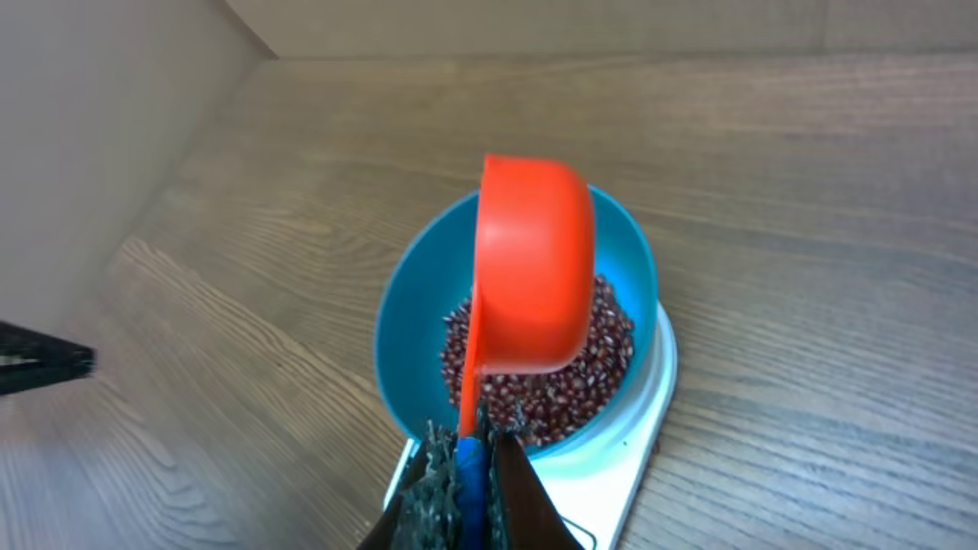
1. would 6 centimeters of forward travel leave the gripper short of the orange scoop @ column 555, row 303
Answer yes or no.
No
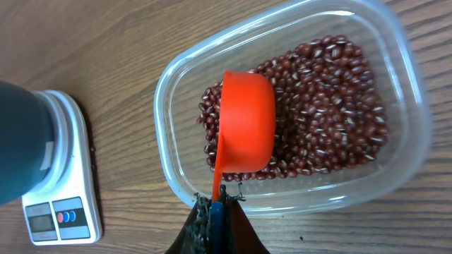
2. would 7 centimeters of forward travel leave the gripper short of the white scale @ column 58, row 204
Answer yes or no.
Yes
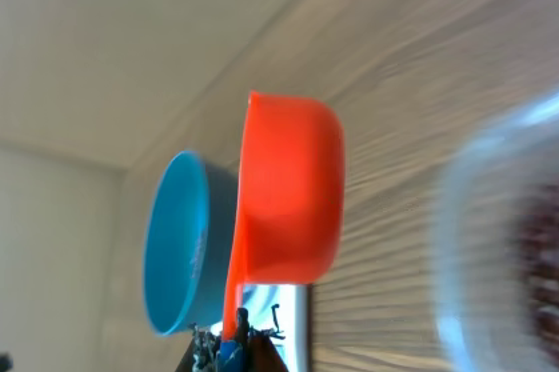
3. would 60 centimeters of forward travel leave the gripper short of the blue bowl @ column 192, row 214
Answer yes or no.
No
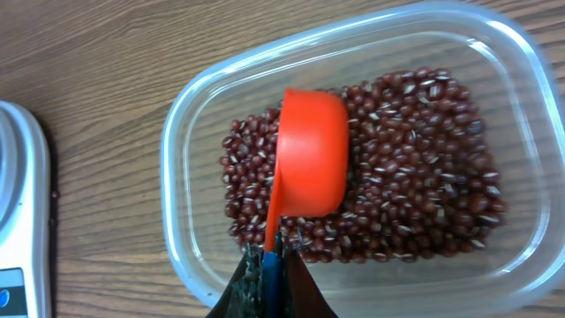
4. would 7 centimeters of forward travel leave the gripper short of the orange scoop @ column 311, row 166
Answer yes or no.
No
